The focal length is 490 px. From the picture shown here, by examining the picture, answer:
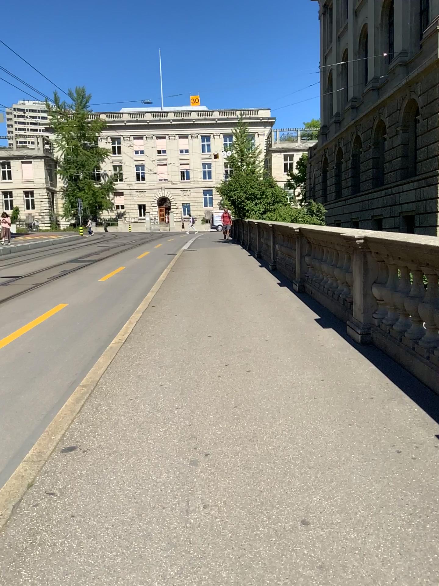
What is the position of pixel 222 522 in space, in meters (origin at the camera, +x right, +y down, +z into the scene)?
(0.01, 1.02, 2.17)

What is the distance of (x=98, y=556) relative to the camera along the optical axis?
200cm

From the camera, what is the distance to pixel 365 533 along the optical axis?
80.0 inches

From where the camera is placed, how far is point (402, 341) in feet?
13.0

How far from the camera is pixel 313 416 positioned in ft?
10.3

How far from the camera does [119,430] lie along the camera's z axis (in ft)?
10.2

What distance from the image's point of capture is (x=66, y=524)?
2.23 meters

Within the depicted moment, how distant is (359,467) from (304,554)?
2.34 ft

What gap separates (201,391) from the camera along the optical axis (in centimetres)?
363

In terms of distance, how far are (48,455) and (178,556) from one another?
1234 millimetres

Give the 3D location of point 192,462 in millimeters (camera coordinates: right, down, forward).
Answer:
(-157, 948, 2705)

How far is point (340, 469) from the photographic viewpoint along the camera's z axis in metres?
2.52

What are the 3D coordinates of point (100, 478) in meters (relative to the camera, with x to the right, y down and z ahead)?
(-0.64, 0.99, 2.59)

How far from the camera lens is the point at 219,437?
299 centimetres

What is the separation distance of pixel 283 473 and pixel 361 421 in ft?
2.52
